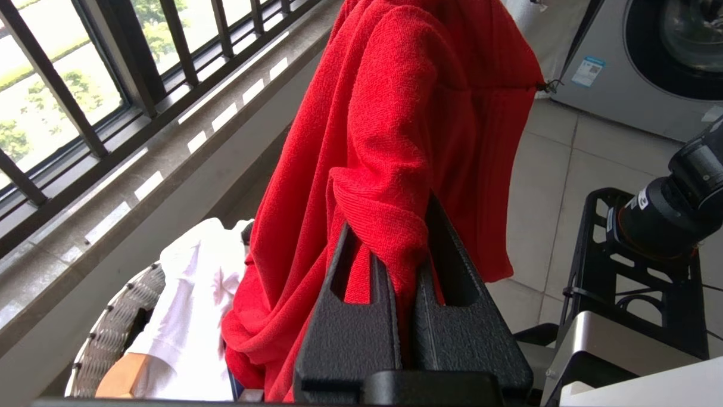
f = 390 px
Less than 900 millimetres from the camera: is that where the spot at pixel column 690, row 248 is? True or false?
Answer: True.
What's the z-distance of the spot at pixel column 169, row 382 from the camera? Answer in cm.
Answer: About 54.0 centimetres.
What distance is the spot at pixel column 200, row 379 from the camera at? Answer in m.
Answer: About 0.538 metres.
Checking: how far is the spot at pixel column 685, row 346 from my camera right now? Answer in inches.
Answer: About 19.7 inches.
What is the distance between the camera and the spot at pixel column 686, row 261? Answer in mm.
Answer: About 556 millimetres.
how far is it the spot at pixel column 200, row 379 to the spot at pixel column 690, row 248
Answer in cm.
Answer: About 71.1 centimetres.
